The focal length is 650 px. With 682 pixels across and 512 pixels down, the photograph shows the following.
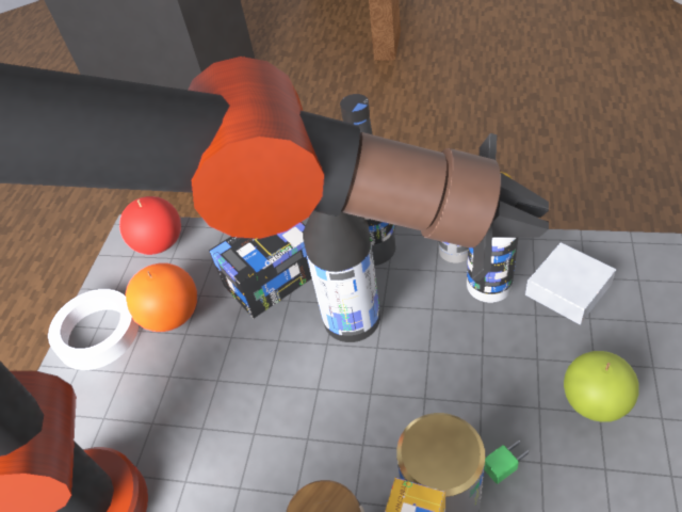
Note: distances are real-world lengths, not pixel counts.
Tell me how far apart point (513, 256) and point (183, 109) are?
1.460 feet

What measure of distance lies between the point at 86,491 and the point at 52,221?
78.58 inches

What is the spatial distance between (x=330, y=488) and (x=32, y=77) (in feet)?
1.136

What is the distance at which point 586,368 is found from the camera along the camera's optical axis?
2.069 feet

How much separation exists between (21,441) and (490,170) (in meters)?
0.407

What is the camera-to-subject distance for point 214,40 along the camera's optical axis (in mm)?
2292

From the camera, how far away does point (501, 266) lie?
720 mm

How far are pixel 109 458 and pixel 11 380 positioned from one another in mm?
208

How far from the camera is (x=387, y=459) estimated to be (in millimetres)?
659

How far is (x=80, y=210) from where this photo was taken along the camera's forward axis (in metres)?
2.391

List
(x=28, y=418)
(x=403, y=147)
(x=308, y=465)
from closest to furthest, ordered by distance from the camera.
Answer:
(x=403, y=147) → (x=28, y=418) → (x=308, y=465)

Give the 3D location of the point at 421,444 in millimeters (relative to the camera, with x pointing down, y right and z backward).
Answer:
(160, 68, -550)

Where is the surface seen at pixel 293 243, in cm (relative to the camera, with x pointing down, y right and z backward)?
(-1.5, -5.7, -77.2)

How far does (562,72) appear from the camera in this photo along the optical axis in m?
2.583

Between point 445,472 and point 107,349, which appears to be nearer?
point 445,472

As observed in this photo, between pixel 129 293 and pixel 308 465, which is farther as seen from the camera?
pixel 129 293

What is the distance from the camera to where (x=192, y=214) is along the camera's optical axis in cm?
230.2

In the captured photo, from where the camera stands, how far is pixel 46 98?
0.344m

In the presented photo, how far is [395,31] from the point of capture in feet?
9.033

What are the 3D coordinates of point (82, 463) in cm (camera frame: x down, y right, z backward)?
(18.6, -23.2, -58.0)

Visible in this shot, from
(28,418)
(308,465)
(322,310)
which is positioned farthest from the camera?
(322,310)

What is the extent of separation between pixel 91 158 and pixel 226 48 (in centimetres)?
218.1
